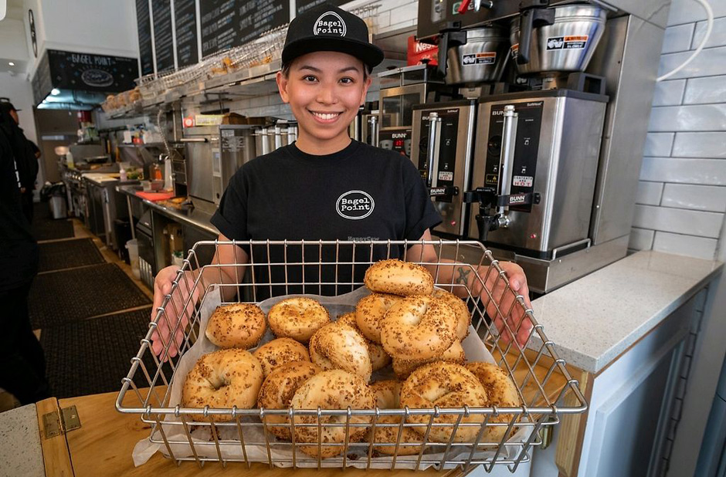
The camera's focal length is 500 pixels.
Does the bagel at pixel x=331, y=399 measure less than 42 millimeters from side to side? Return JSON.

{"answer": false}

Please tell me how long the everything bagel at pixel x=398, y=278 is. Answer in millimetres. Return JSON.

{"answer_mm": 98}

Which is nearer to us in this shot, the black baseball cap at pixel x=330, y=35 or the bagel at pixel x=331, y=399? Return JSON.

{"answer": "bagel"}

closest to cam between the black t-shirt at pixel x=324, y=213 and the everything bagel at pixel x=398, y=278? Return JSON.

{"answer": "everything bagel"}

Estimate, in the real 3D scene, the distance from the everything bagel at pixel x=398, y=278 to the black baseball cap at pixel x=330, y=35. Answer in millimetres. Return JSON.

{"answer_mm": 480}

